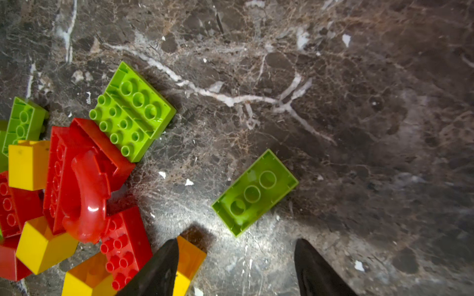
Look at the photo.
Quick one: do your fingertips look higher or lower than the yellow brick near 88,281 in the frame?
Higher.
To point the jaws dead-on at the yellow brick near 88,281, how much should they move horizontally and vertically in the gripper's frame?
Left: 13.4 cm and down: 7.9 cm.
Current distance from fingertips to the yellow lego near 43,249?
19.6 cm.
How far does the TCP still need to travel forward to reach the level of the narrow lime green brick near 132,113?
9.1 cm.
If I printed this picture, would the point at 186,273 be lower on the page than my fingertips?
Yes.
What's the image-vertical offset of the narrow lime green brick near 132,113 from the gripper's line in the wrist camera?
Up: 5.0 cm.
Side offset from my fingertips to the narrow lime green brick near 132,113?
Left: 9.2 cm.
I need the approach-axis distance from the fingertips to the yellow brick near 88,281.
2.7 cm.
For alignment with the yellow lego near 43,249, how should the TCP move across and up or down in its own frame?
Left: 18.2 cm and down: 6.0 cm.
